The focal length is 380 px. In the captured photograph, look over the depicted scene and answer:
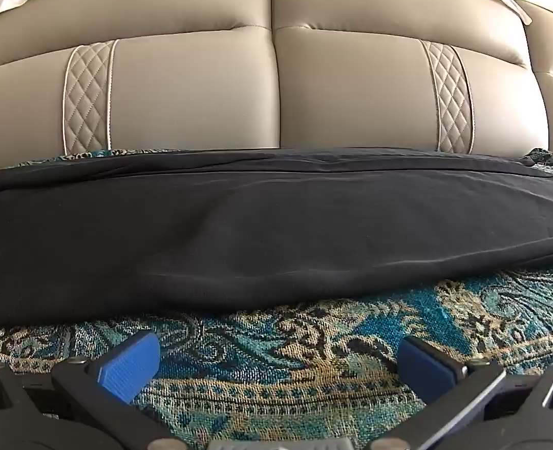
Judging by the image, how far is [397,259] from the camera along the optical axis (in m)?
0.201

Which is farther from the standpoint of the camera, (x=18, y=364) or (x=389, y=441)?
(x=18, y=364)

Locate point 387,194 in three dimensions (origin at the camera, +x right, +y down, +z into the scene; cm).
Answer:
(8.6, -2.4, 29.0)

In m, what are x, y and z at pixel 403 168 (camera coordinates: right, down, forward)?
(0.124, -0.056, 0.360)

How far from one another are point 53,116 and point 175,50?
0.240m

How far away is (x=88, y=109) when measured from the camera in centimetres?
57.1

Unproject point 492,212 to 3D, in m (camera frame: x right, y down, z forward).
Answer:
(0.173, -0.012, 0.273)

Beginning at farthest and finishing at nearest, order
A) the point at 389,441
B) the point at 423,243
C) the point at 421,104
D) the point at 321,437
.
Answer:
the point at 421,104 > the point at 423,243 > the point at 321,437 > the point at 389,441

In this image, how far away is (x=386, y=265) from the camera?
19.1cm

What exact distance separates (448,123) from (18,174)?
0.695m

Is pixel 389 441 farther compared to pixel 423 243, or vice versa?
pixel 423 243

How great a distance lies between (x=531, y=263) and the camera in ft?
0.657

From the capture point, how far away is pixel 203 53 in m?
0.615

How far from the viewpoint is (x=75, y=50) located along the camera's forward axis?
58.2 cm

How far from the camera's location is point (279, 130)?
2.164ft

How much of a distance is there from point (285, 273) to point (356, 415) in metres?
0.076

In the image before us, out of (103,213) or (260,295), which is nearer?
(260,295)

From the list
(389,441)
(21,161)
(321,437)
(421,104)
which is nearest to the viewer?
(389,441)

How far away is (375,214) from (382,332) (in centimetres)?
10.9

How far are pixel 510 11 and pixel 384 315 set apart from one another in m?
0.995

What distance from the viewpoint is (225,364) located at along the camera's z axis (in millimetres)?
146

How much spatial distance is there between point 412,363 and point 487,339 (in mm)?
68

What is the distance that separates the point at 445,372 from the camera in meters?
0.090
